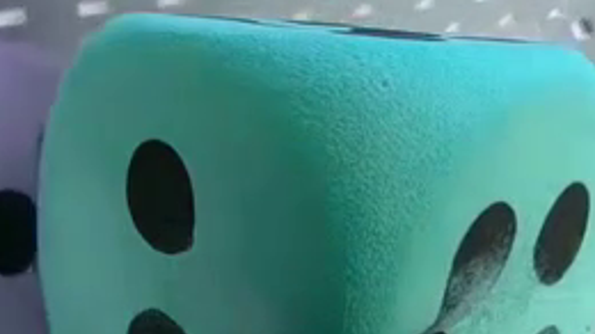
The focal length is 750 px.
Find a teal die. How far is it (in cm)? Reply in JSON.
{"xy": [330, 188], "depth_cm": 9.0}
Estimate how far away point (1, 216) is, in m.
0.143
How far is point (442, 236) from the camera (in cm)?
9.5
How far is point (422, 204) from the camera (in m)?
0.091
